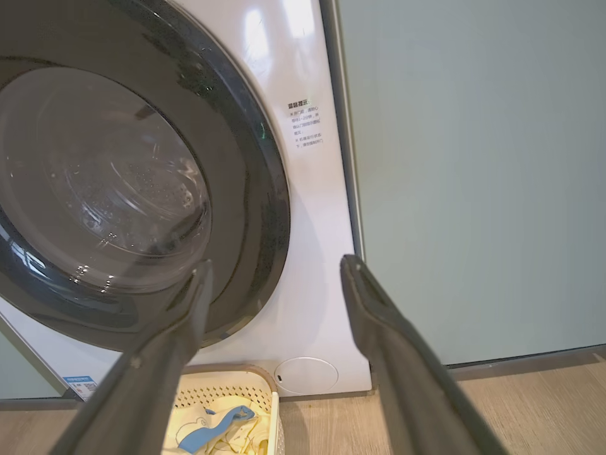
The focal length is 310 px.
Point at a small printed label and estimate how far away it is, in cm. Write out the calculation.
Position in the image: (305, 119)
Endpoints: (302, 100), (309, 146)
Apparent size = sqrt((309 - 302)^2 + (146 - 100)^2) = 47 px
Physical size ≈ 4.6 cm
Depth = focal length * physical size / apparent size = 310 * 4.6 / 47 = 30.3 cm
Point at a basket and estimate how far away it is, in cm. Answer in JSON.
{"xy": [210, 381], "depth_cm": 52.5}
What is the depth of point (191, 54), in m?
0.262
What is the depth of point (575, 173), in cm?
33.1
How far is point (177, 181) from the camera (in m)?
0.372
